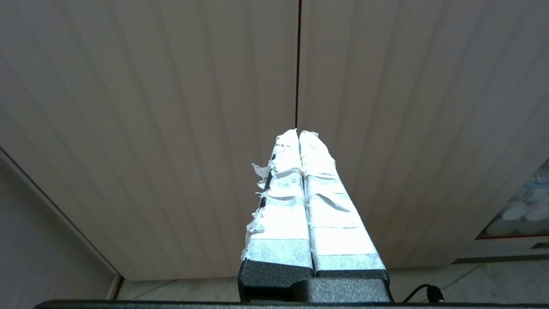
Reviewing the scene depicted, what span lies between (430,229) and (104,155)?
628 millimetres

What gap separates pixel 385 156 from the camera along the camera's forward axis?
1.418 ft

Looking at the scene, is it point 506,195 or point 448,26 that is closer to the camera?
point 448,26

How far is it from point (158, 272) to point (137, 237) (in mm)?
159

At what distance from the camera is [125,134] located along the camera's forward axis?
372 mm

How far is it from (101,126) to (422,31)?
40.0 cm

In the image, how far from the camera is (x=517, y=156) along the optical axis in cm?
44.9

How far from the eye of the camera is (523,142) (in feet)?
1.405

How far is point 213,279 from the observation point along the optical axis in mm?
745

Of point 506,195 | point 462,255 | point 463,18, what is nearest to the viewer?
point 463,18

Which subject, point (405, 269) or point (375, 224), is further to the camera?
point (405, 269)

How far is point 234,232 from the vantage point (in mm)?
554

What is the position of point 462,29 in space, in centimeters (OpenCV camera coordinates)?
(20.3, -14.1, 30.3)

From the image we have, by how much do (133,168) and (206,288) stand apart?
17.72 inches

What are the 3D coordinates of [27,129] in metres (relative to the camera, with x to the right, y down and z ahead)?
(-0.326, -0.039, 0.365)

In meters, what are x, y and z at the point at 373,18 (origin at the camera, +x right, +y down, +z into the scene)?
(0.102, -0.145, 0.289)

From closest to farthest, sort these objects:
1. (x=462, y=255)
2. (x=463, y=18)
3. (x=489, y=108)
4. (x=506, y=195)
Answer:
(x=463, y=18), (x=489, y=108), (x=506, y=195), (x=462, y=255)

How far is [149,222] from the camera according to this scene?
0.516 m

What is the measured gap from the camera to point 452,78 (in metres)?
0.343

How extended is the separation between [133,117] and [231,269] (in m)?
0.446

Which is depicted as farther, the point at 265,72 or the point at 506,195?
the point at 506,195

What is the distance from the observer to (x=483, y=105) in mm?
376

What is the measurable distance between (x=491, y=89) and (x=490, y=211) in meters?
0.321
